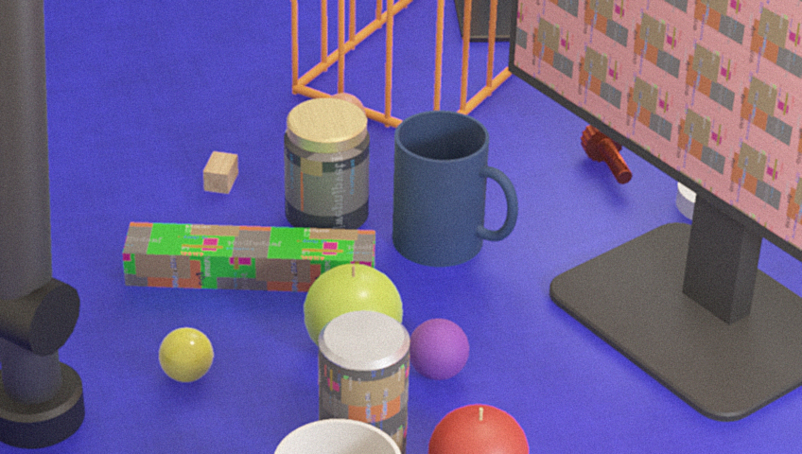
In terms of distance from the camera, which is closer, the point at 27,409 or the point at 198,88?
the point at 27,409

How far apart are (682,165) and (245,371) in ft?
1.273

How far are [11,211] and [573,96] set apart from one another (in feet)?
1.679

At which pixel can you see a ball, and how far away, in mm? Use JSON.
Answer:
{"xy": [185, 355], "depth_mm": 1479}

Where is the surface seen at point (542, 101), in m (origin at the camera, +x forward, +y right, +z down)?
(1.857, 0.139, -0.123)

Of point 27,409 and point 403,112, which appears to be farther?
point 403,112

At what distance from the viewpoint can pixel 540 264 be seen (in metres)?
1.643

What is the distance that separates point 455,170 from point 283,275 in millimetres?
170

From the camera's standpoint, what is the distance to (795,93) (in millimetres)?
1391

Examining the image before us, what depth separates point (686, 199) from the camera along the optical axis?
5.566 feet

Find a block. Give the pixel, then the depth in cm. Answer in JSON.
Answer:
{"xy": [220, 172], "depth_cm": 170.8}

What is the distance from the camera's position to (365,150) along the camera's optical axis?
1.631 metres

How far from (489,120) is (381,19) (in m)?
0.205

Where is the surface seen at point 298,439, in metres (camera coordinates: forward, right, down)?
(1.343, -0.073, 0.151)

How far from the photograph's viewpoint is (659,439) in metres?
1.464

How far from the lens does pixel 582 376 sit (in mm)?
1522

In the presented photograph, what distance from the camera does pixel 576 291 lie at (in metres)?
1.596

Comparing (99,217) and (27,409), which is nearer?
(27,409)

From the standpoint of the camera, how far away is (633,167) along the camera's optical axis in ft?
5.797
